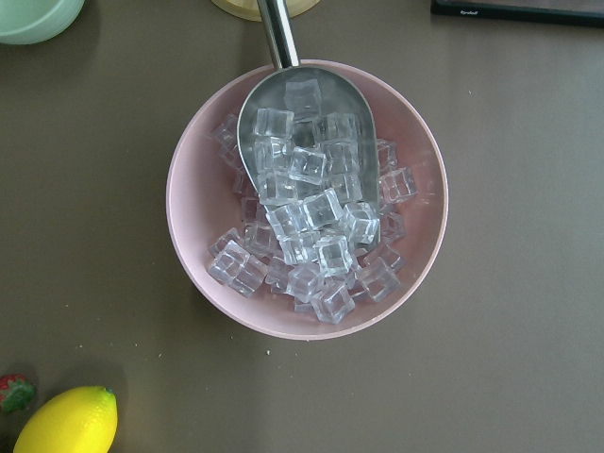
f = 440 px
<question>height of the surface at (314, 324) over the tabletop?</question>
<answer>Approximately 7.5cm</answer>
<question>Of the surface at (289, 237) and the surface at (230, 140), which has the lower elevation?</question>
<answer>The surface at (230, 140)</answer>
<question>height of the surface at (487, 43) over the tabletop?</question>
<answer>Approximately 0.0cm</answer>
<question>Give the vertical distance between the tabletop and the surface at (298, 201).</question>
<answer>Approximately 8.9cm</answer>
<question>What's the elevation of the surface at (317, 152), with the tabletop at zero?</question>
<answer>Approximately 9.0cm</answer>
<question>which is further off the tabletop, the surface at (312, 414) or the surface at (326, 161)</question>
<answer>The surface at (326, 161)</answer>
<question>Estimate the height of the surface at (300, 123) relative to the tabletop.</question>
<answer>Approximately 8.6cm</answer>
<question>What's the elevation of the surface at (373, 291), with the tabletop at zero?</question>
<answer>Approximately 7.3cm</answer>
